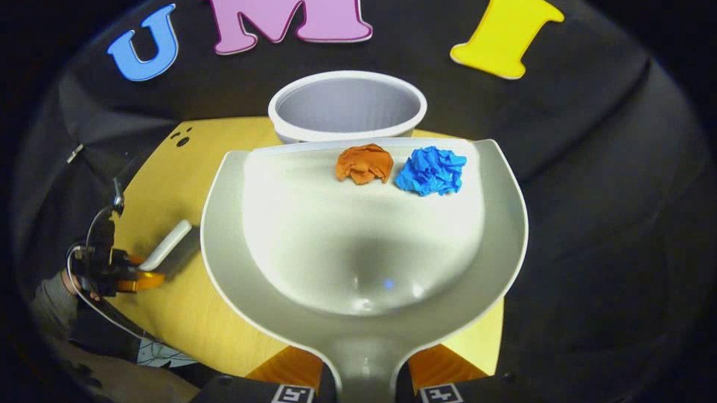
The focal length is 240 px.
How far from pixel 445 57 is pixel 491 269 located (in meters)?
0.453

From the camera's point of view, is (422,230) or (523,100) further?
(523,100)

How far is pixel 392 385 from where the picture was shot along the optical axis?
7.0 centimetres

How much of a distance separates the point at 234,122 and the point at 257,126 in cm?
12.4

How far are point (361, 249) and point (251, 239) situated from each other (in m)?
0.084

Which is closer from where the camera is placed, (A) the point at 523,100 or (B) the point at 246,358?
(B) the point at 246,358

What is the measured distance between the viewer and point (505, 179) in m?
0.148

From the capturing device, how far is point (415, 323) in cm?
11.7

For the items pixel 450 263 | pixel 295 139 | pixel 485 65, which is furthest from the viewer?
pixel 485 65

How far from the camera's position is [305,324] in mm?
119

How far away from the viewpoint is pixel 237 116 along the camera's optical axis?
0.695 m

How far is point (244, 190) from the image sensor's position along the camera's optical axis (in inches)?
7.16

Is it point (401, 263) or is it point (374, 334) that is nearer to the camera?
point (374, 334)

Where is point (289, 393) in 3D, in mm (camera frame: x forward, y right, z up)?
(56, -26, -77)

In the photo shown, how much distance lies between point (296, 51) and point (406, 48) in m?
0.228

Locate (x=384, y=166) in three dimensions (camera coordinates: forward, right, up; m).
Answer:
(0.174, 0.019, 0.030)

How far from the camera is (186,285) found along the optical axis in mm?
358

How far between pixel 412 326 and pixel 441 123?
579 millimetres

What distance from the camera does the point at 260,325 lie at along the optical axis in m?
0.100

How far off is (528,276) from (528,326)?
16.0 centimetres

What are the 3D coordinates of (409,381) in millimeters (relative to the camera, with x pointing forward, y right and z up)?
(69, 20, -83)

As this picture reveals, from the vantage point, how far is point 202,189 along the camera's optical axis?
0.514 meters

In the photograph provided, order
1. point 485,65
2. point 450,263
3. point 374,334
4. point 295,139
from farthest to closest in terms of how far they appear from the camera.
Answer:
point 485,65
point 295,139
point 450,263
point 374,334
